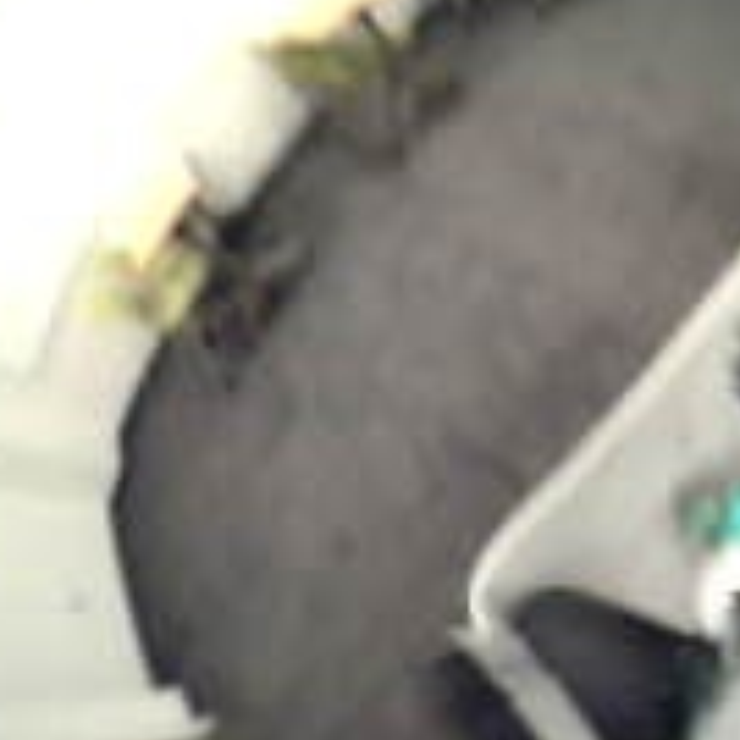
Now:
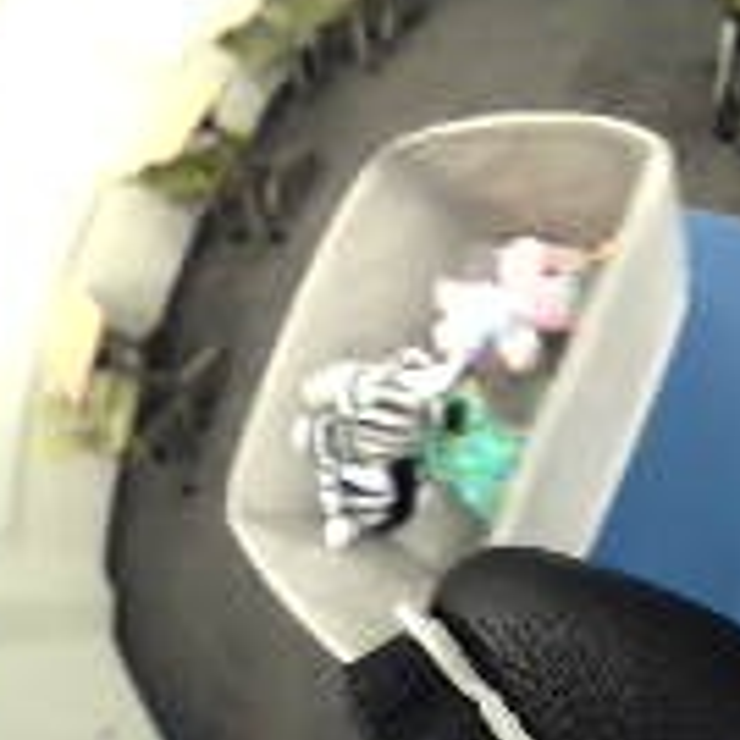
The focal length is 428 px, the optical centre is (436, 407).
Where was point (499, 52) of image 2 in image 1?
[683, 48]
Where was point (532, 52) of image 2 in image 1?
[717, 62]
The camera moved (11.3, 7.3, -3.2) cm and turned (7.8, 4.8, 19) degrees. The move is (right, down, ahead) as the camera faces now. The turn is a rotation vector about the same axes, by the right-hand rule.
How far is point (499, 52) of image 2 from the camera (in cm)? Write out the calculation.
Match in image 1: (683, 48)
Lens distortion: too large to triangulate
Estimated depth ≈ 160.5 cm
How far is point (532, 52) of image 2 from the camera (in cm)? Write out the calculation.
Match in image 1: (717, 62)
Lens distortion: too large to triangulate
Estimated depth ≈ 151.7 cm
